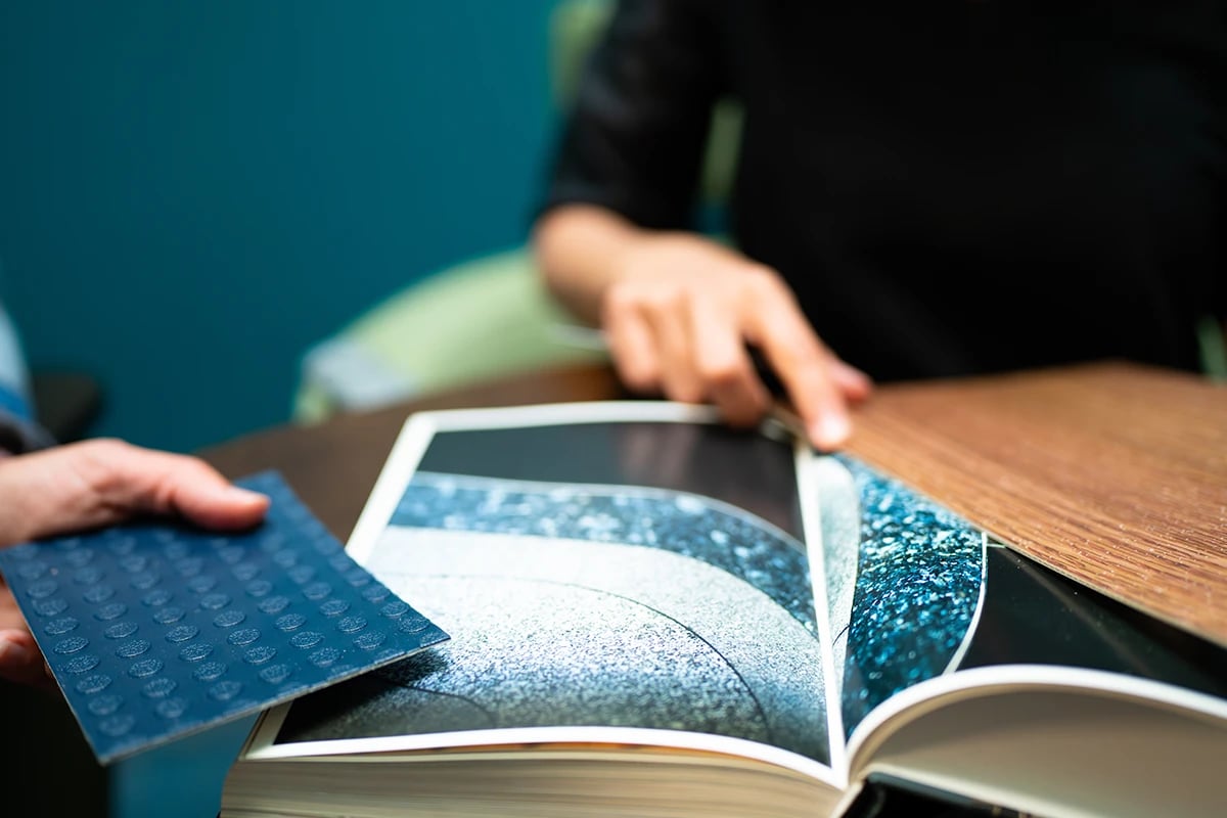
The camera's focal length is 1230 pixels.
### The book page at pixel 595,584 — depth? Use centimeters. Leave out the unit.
55.0

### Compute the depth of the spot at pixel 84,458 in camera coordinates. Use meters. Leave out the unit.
0.596

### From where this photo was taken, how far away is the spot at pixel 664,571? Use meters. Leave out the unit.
0.563

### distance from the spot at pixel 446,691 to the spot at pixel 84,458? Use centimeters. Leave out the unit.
23.7

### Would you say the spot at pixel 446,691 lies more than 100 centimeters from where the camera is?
No

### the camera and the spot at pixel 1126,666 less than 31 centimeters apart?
No

